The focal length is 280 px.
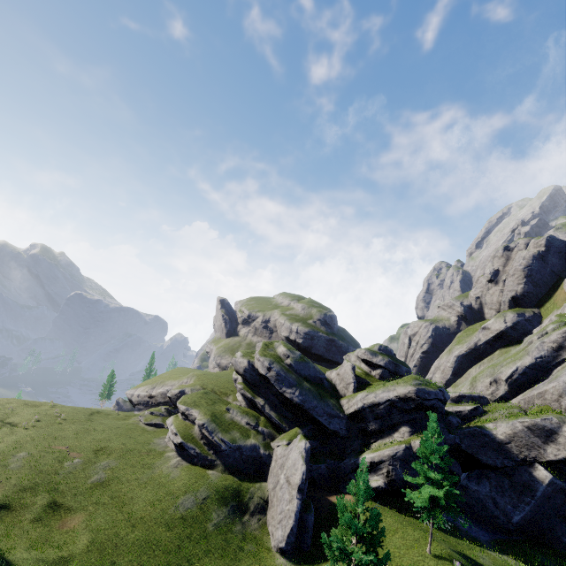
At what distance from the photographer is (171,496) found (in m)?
27.4

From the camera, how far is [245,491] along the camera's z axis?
98.9 ft

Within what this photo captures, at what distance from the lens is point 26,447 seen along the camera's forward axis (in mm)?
29688

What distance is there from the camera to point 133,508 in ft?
83.4

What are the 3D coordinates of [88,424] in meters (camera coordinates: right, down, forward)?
(-26.34, 19.14, 38.41)

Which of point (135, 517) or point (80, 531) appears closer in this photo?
point (80, 531)

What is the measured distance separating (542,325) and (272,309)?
5616 cm

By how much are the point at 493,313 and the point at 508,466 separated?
4736 cm

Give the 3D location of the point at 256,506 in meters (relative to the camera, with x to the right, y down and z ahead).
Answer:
(-2.69, 23.03, 29.19)

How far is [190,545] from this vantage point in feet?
77.6

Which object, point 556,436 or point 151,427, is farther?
point 151,427

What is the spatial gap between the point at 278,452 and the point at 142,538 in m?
14.5

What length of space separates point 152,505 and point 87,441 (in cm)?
1328

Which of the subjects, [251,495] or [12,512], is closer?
[12,512]

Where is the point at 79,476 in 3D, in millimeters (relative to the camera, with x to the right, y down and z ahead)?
(-19910, 18873, 27641)

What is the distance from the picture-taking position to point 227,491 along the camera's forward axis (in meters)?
29.4

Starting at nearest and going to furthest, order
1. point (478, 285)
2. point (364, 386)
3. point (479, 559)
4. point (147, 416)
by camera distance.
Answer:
point (479, 559) → point (364, 386) → point (147, 416) → point (478, 285)

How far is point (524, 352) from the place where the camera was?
42156 millimetres

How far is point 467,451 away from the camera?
31.7m

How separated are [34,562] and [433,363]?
68.3 m

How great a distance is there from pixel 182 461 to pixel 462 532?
3002cm

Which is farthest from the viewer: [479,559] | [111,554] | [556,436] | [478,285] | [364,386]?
[478,285]

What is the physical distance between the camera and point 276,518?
27.0 meters
